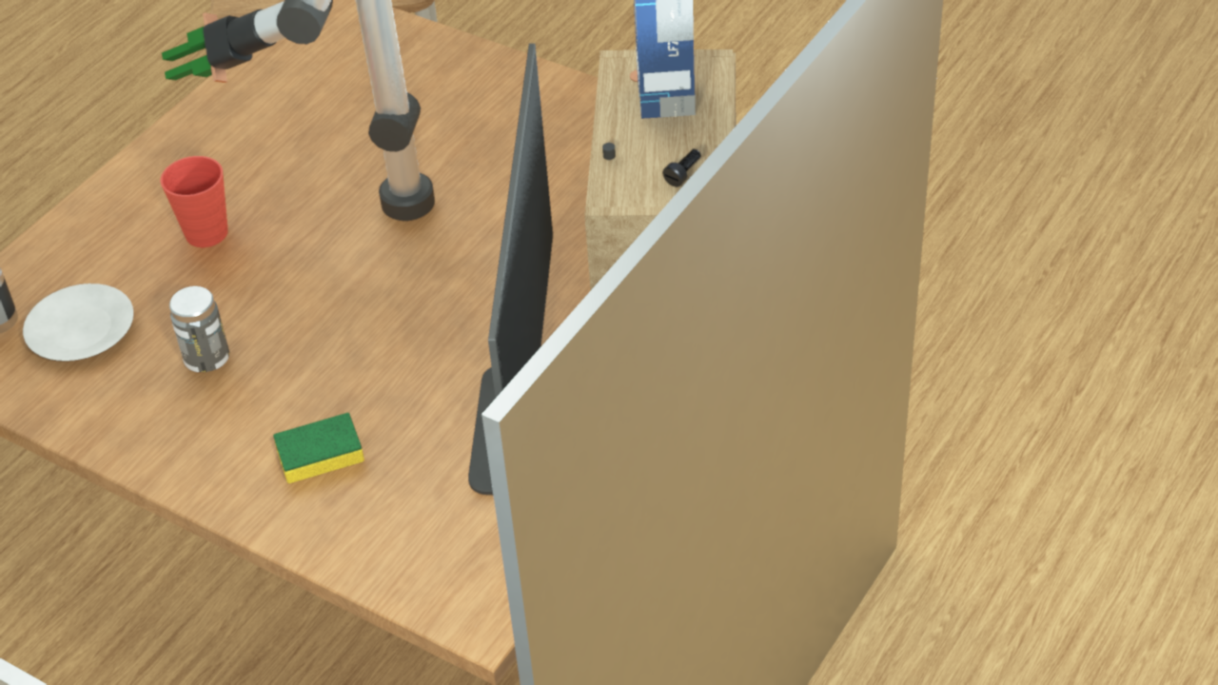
In terms of depth, which comes first from the camera: point (1066, 511) or the bolt located at (680, 168)? the bolt located at (680, 168)
Taking depth into account, what's the distance between the sponge located at (318, 447) and the jar located at (199, 329)? 0.24 m
How far do you reckon the plate located at (78, 322) is from the bolt located at (680, 168)? 0.87 m
Along the viewing direction, how far away is point (427, 46)? 3.09 m
What is the depth value of the sponge located at (318, 447)? 2.45 m
What's the camera depth reading for the plate located at (78, 322)? 2.68 m
What depth does the camera see the jar located at (199, 329) at? 2.54 m
I want to know how far point (199, 188) is from the camera. 2.78 m
